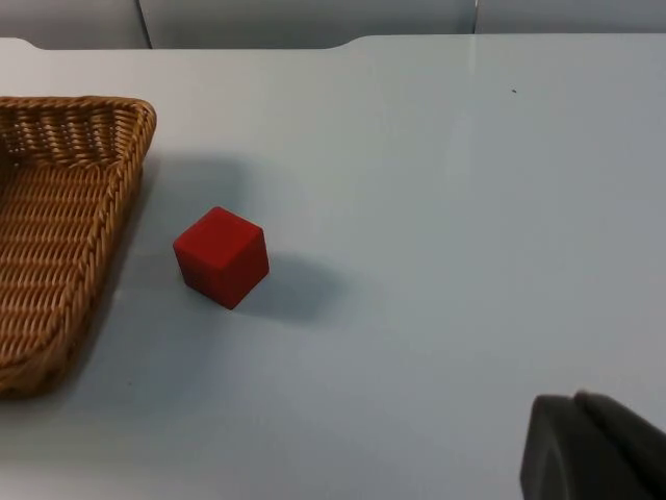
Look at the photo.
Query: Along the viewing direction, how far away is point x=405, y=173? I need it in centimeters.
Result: 59.6 cm, roughly.
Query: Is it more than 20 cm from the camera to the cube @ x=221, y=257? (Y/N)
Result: Y.
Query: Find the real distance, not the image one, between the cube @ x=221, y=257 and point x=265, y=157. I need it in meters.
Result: Around 0.186 m.
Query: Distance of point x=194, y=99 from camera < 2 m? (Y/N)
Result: Y.
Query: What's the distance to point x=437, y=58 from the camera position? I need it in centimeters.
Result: Looks like 72.4 cm.
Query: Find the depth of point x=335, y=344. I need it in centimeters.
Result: That's 47.1 cm.
